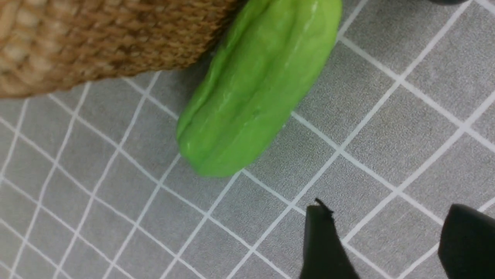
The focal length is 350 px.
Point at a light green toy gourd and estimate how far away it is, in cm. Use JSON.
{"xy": [270, 58], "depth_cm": 15.1}
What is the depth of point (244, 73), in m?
0.156
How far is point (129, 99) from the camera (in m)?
0.233
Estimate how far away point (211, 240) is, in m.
0.243
